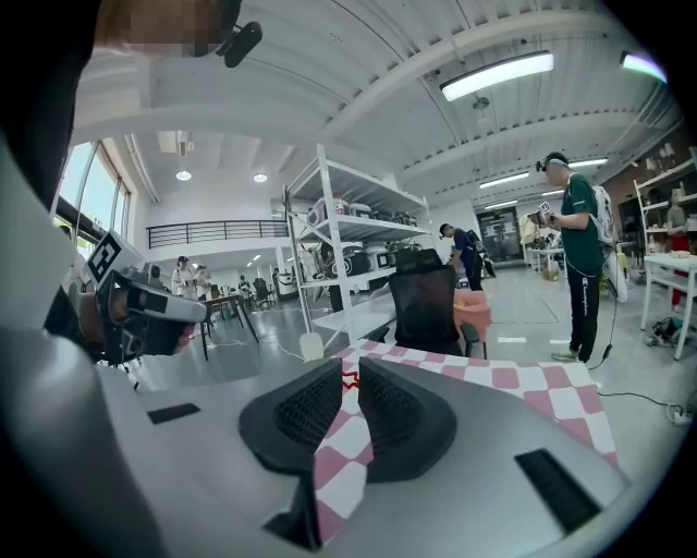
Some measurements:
Can you tell how far pixel [260, 269] is from the camera?
1. 698 centimetres
2. 1376 centimetres
1.

Less than 50 centimetres between the lens and pixel [376, 339]?
1. No
2. Yes
1.

Give the depth of pixel [365, 154] relative to the camera.
1. 237 centimetres
2. 131 centimetres
1.

What is the distance between pixel [489, 368] and pixel [365, 154], measured point to point?
1. 309 centimetres
2. 183 centimetres
3. 883 centimetres
4. 522 centimetres
1.

What depth does the camera see pixel [476, 308] at?
1. 124 centimetres
2. 59 centimetres
1.

Pixel [368, 262] vs pixel [489, 368], which is nearer the lens?
1. pixel [489, 368]
2. pixel [368, 262]
1.

